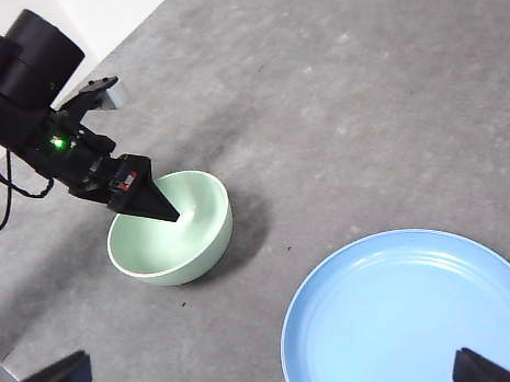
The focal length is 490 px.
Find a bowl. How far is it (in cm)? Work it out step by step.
Pixel: (155, 251)
Opposite edges: (128, 275), (223, 186)
Apparent size = √((223 - 128)² + (275 - 186)²) = 130 px
Actual size ≈ 13.2 cm
Depth = focal length × actual size / apparent size = 490 × 13.2 / 130 = 49.8 cm
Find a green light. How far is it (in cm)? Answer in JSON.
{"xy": [59, 143], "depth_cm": 43.2}
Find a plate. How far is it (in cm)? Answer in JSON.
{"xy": [378, 320], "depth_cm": 41.7}
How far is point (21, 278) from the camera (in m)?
0.605
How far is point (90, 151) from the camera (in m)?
0.451
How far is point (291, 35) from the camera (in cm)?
71.8
